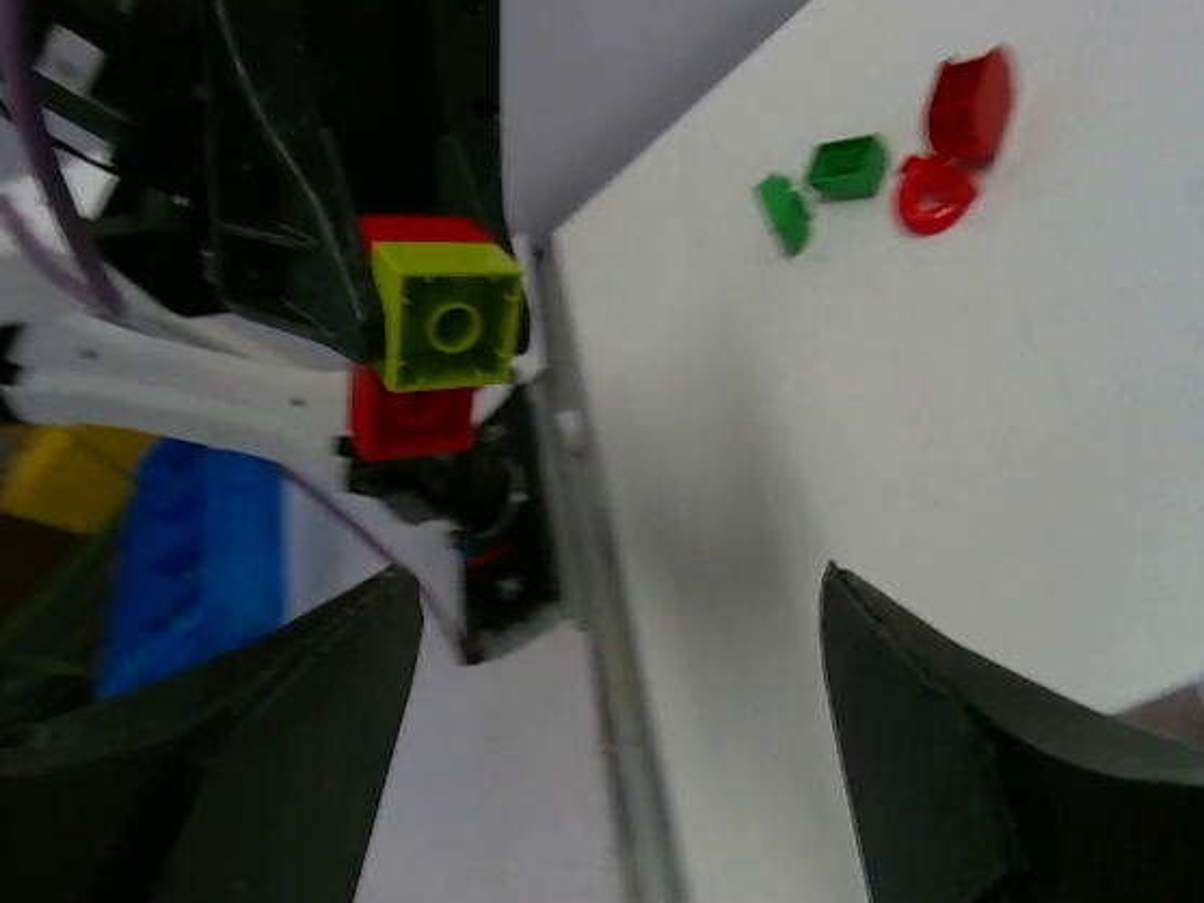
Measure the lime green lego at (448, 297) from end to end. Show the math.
Actual span ~ 3.5 cm
Edges: (445, 243), (455, 387)
Span in the image = sqrt((455 - 445)**2 + (387 - 243)**2) = 144 px
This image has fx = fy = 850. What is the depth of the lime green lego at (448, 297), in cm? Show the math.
Distance from the camera = focal length * actual span / span in the image = 850 * 3.5 / 144 = 20.7 cm
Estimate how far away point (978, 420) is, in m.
0.440
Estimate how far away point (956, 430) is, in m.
0.445
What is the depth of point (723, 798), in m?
0.455
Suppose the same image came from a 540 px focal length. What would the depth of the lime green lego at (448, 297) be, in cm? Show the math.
Distance from the camera = focal length * actual span / span in the image = 540 * 3.5 / 144 = 13.1 cm
